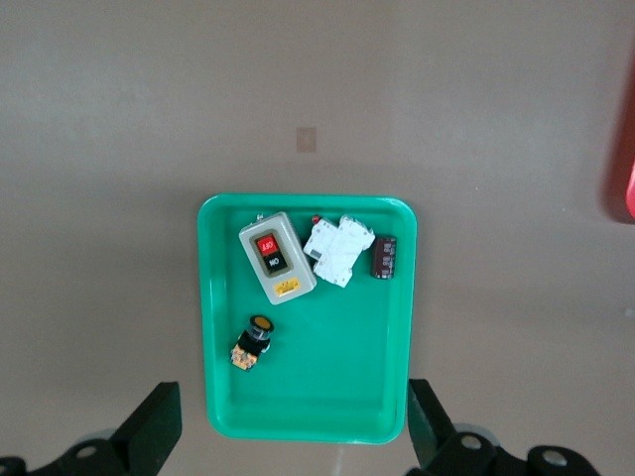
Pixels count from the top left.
[INFO] the green tray width (cm): 26.3
[INFO] the green tray camera distance (cm): 52.8
